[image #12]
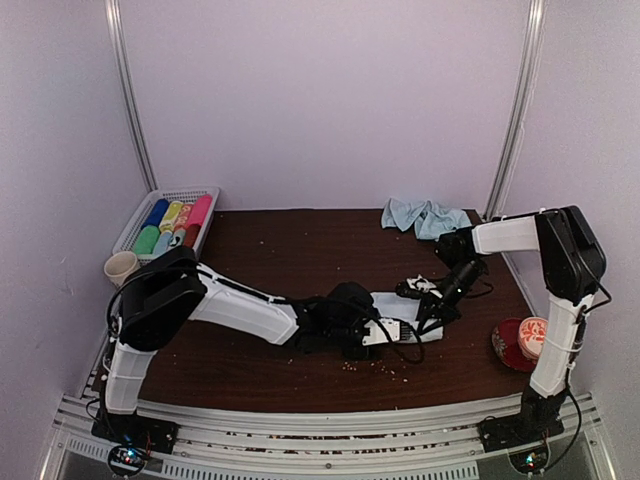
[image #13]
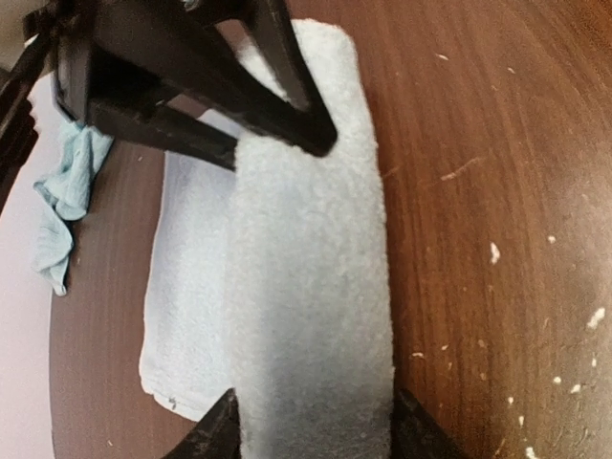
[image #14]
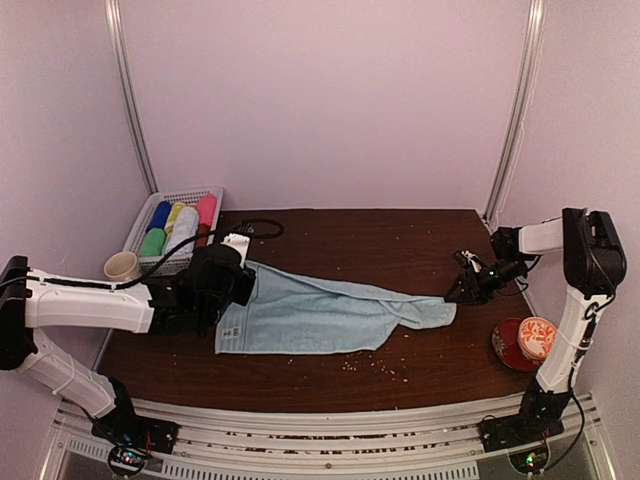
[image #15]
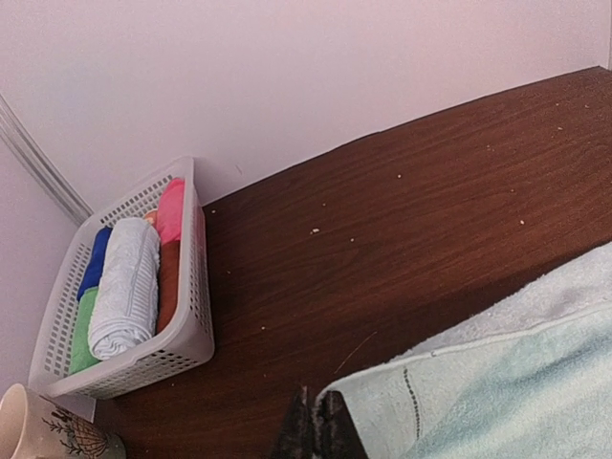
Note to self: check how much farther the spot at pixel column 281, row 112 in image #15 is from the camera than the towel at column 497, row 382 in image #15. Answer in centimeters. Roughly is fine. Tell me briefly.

26cm more distance.

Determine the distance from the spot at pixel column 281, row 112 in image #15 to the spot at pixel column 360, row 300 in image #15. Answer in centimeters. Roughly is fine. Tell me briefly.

Around 32cm.

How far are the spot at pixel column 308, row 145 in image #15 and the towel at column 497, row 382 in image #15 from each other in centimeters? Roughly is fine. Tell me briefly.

Straight line: 44cm.

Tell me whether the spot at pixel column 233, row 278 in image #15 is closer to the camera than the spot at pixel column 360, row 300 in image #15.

No

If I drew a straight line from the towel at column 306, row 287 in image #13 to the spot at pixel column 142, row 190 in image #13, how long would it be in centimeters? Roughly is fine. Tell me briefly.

Just about 23cm.

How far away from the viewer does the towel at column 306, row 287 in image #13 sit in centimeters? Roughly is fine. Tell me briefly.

8cm from the camera.

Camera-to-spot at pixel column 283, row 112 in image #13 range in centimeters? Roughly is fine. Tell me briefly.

Somewhere near 9cm.

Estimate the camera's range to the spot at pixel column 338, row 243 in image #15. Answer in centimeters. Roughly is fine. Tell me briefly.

38cm.

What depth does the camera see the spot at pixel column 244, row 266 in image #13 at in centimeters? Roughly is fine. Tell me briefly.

9cm or so.

